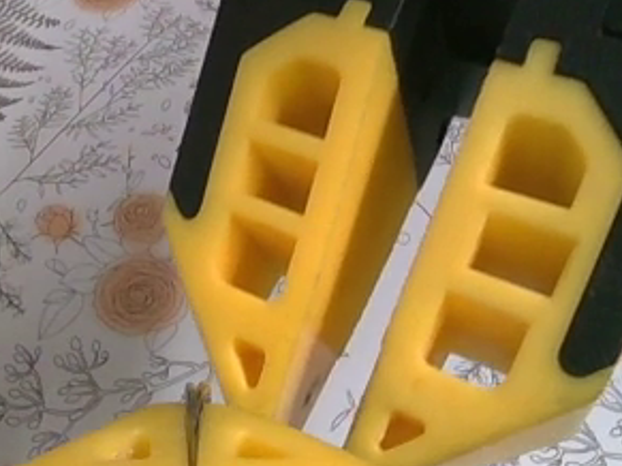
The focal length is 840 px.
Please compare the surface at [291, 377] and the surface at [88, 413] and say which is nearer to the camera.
The surface at [291, 377]
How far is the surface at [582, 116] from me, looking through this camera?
10.4 centimetres
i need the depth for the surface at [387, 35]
11.4 centimetres
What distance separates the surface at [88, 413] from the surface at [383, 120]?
23.3 centimetres
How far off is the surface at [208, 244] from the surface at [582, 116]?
5.2 centimetres
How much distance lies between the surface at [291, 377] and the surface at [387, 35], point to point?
4.8 centimetres
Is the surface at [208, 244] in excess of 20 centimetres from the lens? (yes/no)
No
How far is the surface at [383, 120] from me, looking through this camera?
12.0 centimetres
